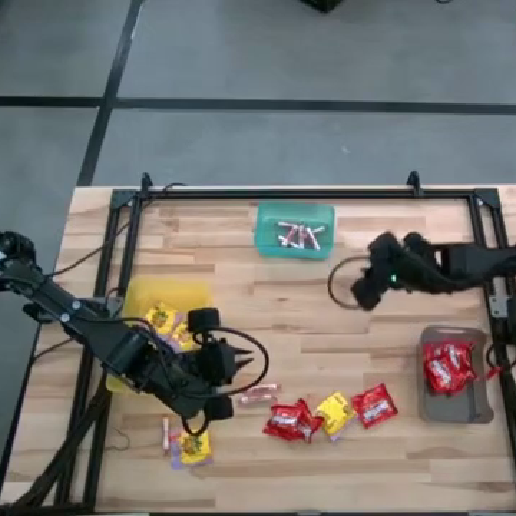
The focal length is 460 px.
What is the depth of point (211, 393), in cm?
77.6
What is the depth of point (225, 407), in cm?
75.8
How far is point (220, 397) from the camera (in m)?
0.76
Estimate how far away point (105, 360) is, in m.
0.65
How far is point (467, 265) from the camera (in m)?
0.72
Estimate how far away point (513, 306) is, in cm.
90.9
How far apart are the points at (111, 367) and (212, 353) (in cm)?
15.2
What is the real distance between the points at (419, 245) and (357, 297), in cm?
17.0
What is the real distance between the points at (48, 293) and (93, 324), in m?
0.08
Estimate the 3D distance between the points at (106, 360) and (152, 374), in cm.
6.7
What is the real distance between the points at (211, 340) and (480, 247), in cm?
45.5
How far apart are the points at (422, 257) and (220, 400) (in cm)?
41.1
